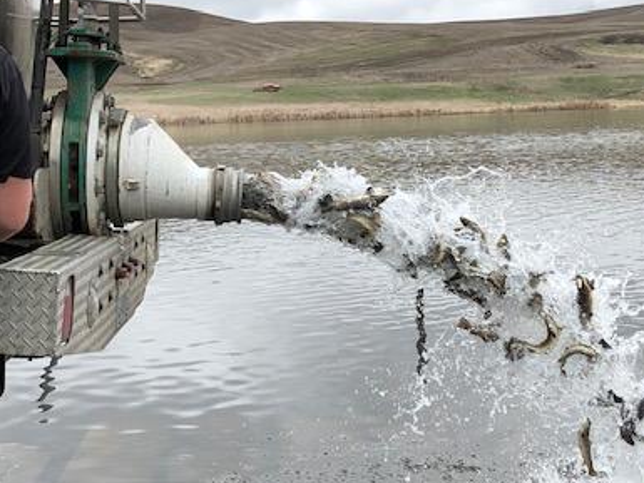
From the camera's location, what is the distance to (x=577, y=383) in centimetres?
543

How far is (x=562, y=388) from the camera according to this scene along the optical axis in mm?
5558

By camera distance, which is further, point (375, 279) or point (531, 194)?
point (531, 194)

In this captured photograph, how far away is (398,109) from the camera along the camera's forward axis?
154ft

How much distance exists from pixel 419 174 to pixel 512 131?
1435 cm

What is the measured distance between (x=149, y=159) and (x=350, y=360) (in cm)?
345

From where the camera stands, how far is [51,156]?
5.31 m

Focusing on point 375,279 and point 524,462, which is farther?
point 375,279

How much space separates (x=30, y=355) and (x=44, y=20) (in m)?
2.19

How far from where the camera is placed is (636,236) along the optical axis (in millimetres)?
13478

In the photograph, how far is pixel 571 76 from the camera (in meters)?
66.2

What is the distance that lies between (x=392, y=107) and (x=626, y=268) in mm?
36400

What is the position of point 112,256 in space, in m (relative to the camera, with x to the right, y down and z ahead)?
(-1.01, 0.07, 5.22)

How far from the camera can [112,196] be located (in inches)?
212

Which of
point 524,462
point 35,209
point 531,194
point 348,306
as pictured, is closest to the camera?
point 35,209

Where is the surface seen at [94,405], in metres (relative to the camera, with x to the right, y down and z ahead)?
(-1.54, 1.11, 7.36)

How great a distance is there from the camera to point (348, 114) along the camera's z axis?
4347cm

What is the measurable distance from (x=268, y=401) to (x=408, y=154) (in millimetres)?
17864

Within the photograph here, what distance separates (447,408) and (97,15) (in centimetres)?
339

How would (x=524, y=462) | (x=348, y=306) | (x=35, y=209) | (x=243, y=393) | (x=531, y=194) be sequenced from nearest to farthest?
(x=35, y=209)
(x=524, y=462)
(x=243, y=393)
(x=348, y=306)
(x=531, y=194)

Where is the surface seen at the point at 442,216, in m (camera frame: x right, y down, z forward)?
(0.62, -0.13, 5.60)

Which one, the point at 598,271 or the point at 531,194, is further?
the point at 531,194

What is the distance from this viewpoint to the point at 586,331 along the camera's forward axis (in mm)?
5408
